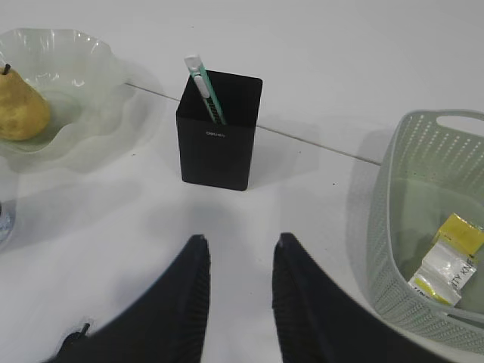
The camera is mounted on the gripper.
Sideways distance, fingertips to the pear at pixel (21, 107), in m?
That's 0.231 metres to the left.
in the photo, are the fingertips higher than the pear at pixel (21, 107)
No.
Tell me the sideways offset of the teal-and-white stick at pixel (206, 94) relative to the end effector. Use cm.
Roughly 3.0 centimetres to the left.
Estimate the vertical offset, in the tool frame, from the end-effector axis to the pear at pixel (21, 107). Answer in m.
Move the gripper 0.036 metres down.
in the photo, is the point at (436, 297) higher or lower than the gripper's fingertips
The point at (436, 297) is lower in the photo.
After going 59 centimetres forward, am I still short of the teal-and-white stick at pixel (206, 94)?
no
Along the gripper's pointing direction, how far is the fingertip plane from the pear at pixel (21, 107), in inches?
Approx. 12.0 inches.
